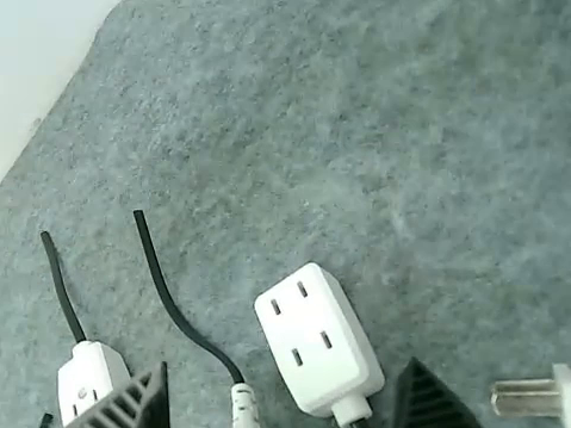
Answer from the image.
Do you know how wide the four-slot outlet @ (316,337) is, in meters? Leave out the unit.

0.031

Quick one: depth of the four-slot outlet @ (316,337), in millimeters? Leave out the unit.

182

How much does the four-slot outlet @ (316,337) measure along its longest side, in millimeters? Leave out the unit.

56

